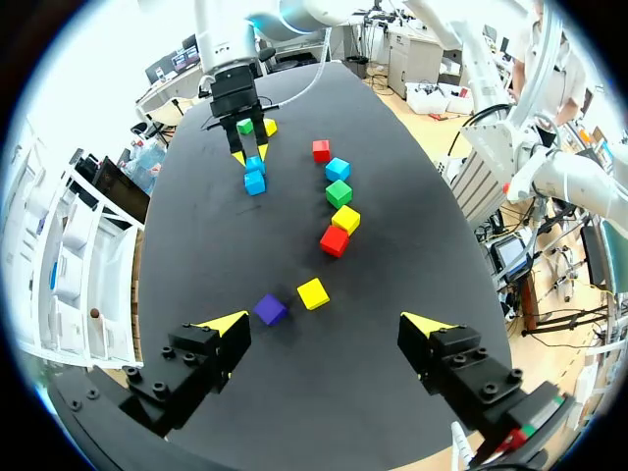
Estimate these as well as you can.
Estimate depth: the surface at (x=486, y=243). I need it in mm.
~726mm

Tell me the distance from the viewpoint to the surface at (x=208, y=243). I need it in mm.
~336mm

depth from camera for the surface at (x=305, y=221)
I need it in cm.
~33.2cm

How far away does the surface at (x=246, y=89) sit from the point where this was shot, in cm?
~24.3cm

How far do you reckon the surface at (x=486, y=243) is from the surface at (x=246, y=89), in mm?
~1017mm

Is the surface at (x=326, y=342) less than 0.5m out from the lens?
yes

